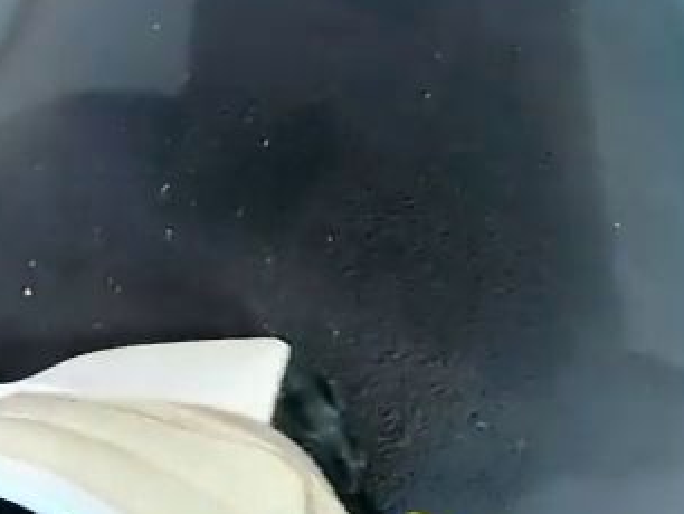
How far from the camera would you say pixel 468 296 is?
0.149 metres

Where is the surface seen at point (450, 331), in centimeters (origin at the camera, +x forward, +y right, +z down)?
(14.7, 3.5, 2.3)

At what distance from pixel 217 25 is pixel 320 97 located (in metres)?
0.047

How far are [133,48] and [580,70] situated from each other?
168mm

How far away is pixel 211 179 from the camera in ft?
0.474

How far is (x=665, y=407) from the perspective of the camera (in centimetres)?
15.3

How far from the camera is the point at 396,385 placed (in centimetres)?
14.4

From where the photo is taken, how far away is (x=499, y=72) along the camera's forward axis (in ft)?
0.519

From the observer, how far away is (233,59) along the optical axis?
0.490 feet

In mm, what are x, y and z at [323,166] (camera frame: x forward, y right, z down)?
(148, -6, -29)

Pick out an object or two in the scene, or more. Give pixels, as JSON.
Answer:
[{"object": "sneaker", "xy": [106, 468]}]

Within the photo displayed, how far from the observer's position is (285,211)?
14.6cm

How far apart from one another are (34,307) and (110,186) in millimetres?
48

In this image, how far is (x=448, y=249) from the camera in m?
0.150

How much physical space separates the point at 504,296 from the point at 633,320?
59 millimetres
